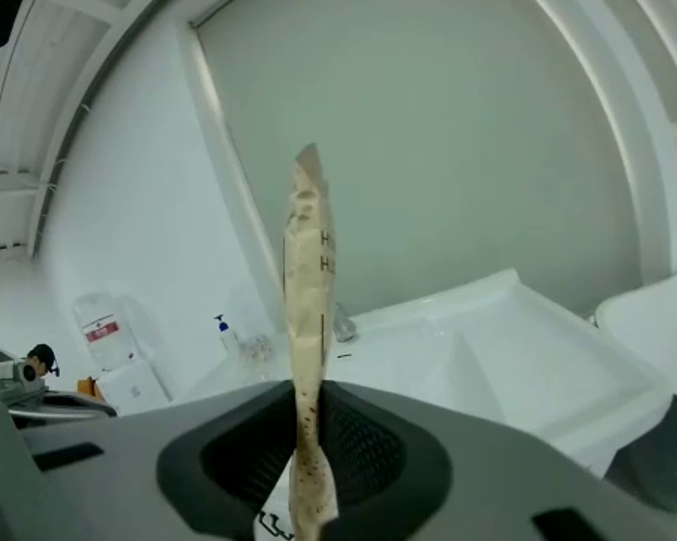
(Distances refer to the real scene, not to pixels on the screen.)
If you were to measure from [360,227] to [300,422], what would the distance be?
0.751 m

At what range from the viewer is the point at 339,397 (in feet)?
0.293

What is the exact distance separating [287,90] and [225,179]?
0.442 meters

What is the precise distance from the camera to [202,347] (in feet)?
2.902

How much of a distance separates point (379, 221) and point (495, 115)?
0.573 metres

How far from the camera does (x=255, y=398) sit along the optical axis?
0.083 m

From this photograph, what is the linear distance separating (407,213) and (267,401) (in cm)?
77.2

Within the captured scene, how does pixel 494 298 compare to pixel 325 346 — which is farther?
pixel 494 298

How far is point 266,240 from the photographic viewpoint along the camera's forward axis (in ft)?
2.898

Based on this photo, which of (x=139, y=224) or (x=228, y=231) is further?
(x=139, y=224)

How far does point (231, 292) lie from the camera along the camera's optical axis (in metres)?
0.780

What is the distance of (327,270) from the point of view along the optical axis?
0.110 meters

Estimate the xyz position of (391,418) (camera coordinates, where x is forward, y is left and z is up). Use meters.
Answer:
(0.072, -0.020, -0.052)

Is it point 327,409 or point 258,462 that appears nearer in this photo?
point 258,462

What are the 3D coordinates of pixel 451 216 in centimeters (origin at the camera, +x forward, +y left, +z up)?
(73.2, -38.6, 18.2)

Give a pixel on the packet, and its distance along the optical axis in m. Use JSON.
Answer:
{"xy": [309, 322], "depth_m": 0.104}

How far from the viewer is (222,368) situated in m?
0.710

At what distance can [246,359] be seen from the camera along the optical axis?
0.693 metres
